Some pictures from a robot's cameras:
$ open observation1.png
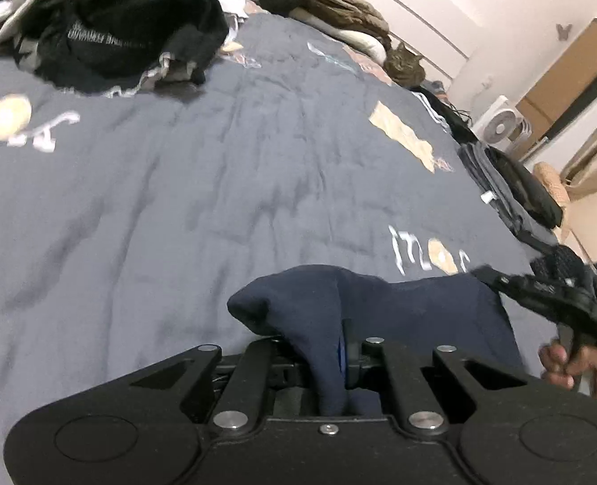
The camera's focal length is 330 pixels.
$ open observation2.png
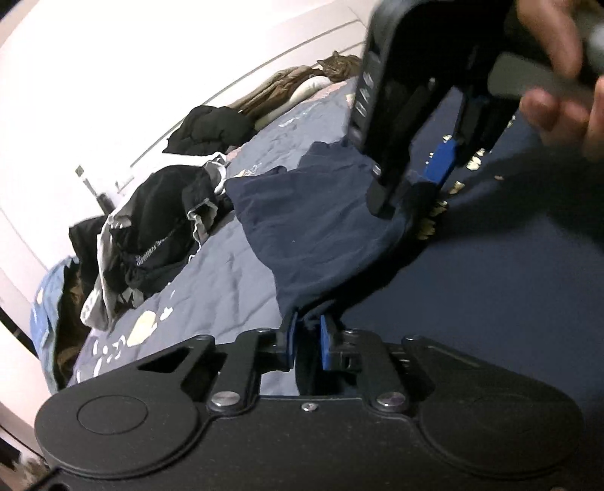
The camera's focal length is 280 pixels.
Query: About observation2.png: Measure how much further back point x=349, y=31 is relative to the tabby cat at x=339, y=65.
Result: Around 24.8 centimeters deeper.
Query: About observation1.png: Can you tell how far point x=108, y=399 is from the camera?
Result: Point x=108, y=399 sits about 6.2 centimeters away.
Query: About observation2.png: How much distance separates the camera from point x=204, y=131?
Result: Depth: 112.3 centimeters.
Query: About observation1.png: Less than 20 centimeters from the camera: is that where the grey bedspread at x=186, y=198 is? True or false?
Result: false
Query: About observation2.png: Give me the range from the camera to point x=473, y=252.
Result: Depth: 13.4 centimeters.
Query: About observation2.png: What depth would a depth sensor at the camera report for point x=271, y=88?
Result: Somewhere near 116.7 centimeters.
